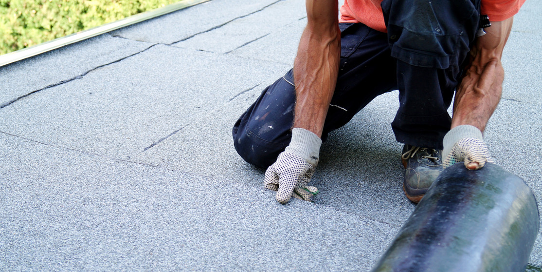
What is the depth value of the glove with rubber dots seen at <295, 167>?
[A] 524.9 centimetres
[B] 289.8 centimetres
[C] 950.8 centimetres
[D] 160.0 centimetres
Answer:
[D]
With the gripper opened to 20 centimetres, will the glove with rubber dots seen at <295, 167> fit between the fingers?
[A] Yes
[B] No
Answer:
[A]
